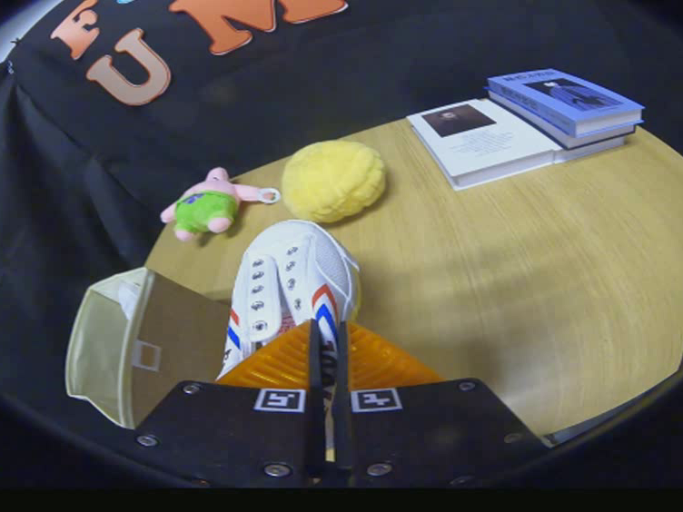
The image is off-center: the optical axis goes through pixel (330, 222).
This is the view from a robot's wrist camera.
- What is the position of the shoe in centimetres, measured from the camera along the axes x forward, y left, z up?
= (16.2, 2.2, -4.7)
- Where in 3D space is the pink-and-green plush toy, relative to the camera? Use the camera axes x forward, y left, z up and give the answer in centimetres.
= (50.5, 23.1, 2.2)
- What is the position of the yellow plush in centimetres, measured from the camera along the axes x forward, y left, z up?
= (38.8, -0.8, 7.5)
